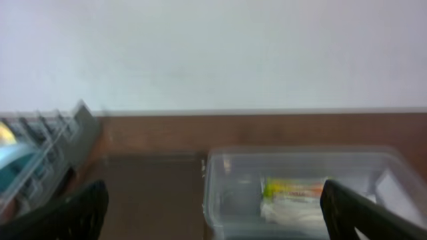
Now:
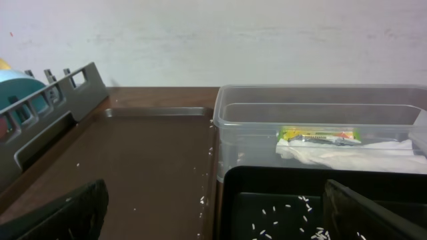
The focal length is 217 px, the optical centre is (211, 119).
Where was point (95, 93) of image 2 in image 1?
[89, 136]
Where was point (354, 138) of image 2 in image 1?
hidden
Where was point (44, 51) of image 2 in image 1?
[30, 88]
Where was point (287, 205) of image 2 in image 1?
out of view
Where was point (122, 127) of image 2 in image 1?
[121, 178]
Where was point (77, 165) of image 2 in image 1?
hidden
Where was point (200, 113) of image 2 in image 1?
[193, 158]
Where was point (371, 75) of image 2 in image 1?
[352, 106]
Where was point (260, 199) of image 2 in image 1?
out of view
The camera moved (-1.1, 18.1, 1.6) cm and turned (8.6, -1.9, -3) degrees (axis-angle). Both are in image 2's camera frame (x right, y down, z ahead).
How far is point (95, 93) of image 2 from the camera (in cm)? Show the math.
Same point in image 1: (89, 136)
Lens distortion: small
Without the rotation = (89, 136) rotated by (-8.6, 1.9, 3) degrees = (94, 162)
Shift in y = 162 - 93 = 69 px
Pixels from centre = 162 - 119 = 43 px
Depth = (focal length × move down - pixels from centre × move ahead) / shift = (217 × 18.1 - 43 × 1.6) / 69 = (3927.7 - 68.8) / 69 = 3858.9 / 69 = 55.9 cm
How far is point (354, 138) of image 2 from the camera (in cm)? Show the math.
Same point in image 1: hidden, so can't triangulate
Depth ≈ 34.2 cm
